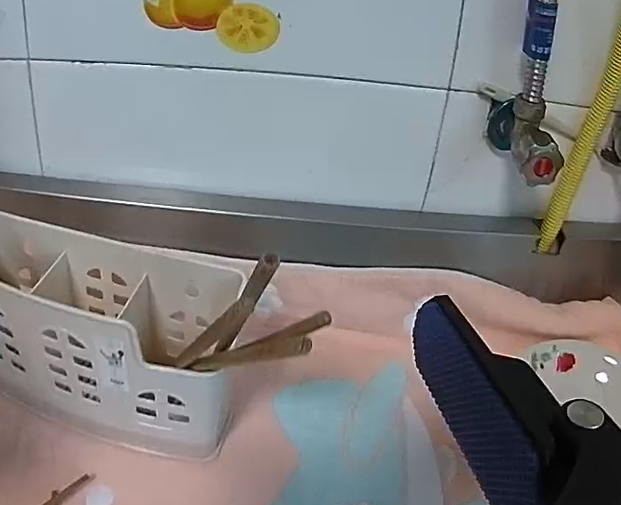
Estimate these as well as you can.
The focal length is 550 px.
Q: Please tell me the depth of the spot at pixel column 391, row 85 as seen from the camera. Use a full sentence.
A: The depth of the spot at pixel column 391, row 85 is 0.393 m.
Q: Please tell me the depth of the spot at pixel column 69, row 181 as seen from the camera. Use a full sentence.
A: The depth of the spot at pixel column 69, row 181 is 0.435 m.
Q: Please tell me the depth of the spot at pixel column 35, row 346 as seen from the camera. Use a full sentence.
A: The depth of the spot at pixel column 35, row 346 is 0.320 m.
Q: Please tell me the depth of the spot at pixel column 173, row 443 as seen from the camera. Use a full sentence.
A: The depth of the spot at pixel column 173, row 443 is 0.364 m.
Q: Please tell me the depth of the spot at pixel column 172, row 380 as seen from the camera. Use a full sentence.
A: The depth of the spot at pixel column 172, row 380 is 0.317 m.
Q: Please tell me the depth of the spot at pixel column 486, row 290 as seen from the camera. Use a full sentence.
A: The depth of the spot at pixel column 486, row 290 is 0.466 m.
